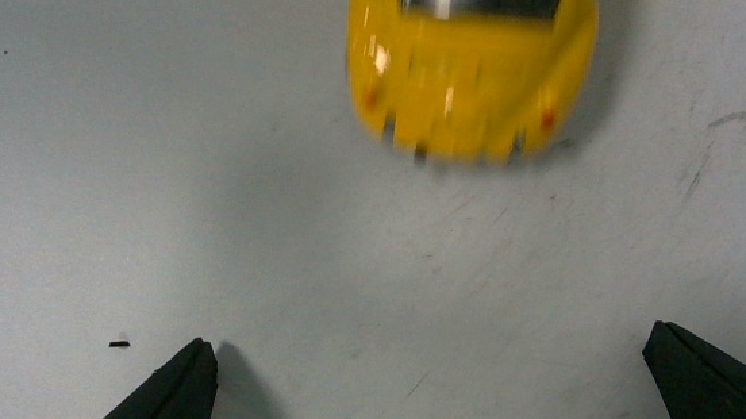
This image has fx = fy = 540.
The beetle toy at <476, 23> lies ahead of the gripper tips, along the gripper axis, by 1.6 cm.
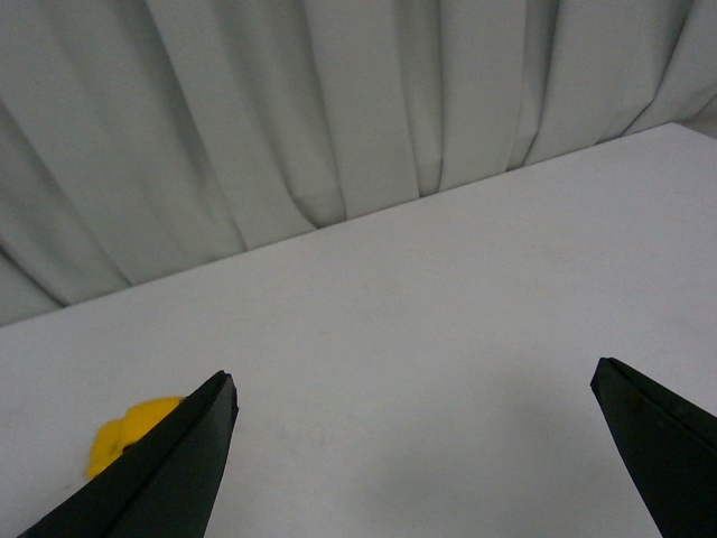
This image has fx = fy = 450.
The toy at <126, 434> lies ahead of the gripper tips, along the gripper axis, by 15.0 cm.
